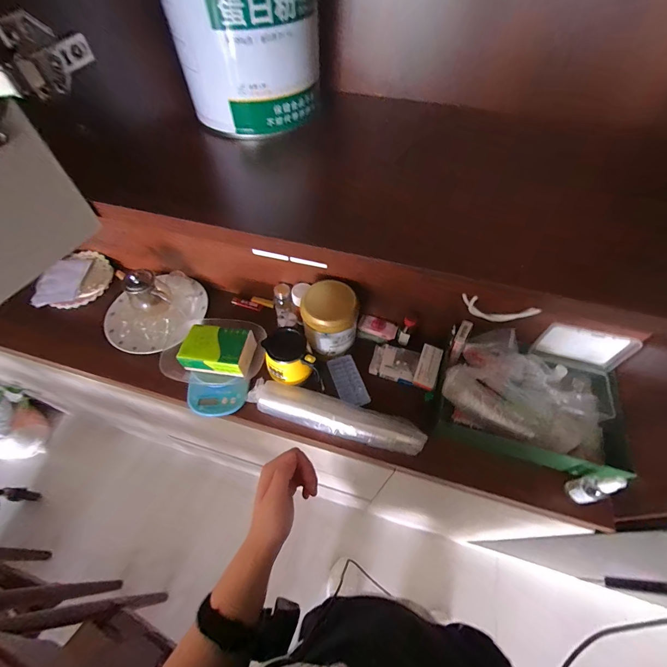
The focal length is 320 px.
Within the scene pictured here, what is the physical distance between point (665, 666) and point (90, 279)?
2312mm

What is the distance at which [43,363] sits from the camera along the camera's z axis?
113.8 cm

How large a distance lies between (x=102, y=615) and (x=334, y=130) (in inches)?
50.27

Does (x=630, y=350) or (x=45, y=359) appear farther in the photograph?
(x=45, y=359)

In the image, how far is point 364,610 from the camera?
52.3 centimetres

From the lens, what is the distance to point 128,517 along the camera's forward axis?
134.4 centimetres

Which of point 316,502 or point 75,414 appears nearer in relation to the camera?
point 316,502

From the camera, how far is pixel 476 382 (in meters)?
0.614

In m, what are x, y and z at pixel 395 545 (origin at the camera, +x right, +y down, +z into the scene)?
(0.251, 0.849, 1.297)

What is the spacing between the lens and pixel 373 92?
1.473 feet

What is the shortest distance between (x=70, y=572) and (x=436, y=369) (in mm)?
1587

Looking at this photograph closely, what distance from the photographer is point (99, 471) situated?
54.51 inches

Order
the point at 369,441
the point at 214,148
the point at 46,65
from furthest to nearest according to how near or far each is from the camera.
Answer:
the point at 369,441
the point at 214,148
the point at 46,65

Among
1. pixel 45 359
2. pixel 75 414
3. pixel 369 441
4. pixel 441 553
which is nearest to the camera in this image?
pixel 369 441

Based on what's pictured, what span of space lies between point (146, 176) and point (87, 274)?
0.617 meters

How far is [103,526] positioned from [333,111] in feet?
5.537

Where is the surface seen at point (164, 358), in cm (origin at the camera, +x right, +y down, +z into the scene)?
(-37.5, 5.6, 71.6)

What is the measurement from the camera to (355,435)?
642mm

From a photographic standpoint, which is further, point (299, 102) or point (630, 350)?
point (630, 350)

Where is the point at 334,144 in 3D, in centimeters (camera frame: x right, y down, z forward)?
(0.2, -27.5, 47.2)

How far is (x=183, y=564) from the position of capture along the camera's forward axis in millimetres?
1359

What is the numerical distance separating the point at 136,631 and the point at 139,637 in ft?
0.055

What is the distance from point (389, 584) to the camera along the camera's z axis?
4.127 ft
